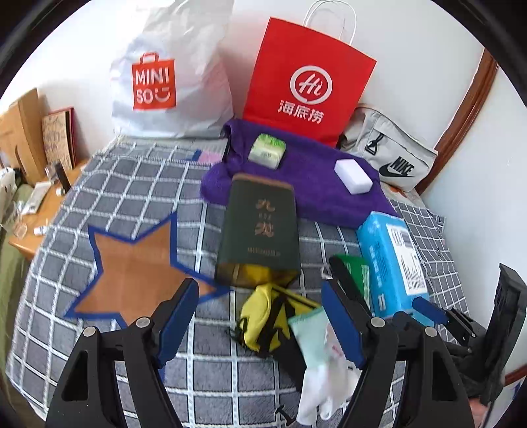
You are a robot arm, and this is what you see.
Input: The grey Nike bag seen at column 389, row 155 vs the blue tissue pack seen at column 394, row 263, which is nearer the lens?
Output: The blue tissue pack.
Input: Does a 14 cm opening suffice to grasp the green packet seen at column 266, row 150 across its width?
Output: Yes.
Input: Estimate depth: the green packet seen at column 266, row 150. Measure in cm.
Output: 34.6 cm.
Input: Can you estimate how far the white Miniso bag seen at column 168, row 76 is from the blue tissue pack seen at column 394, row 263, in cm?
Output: 42.4 cm.
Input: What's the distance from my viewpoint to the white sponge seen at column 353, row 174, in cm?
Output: 37.5 cm.
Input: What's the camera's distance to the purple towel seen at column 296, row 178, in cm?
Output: 35.9 cm.
